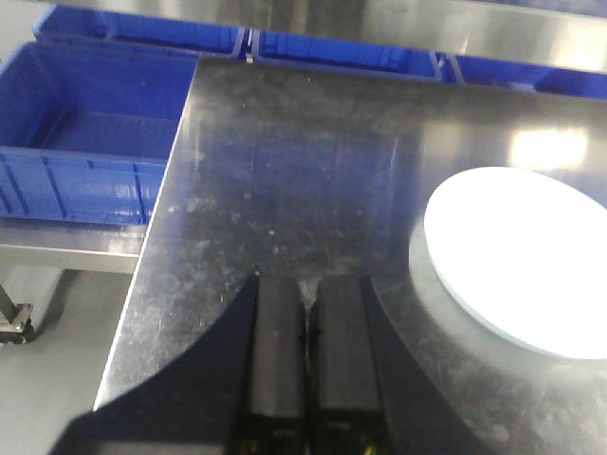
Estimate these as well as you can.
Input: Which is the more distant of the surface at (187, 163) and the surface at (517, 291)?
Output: surface at (187, 163)
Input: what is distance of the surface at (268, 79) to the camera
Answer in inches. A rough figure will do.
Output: 20
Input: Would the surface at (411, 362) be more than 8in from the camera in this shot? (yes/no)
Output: No
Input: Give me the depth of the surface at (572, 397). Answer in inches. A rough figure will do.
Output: 12
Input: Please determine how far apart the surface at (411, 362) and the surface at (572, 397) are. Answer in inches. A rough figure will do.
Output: 11
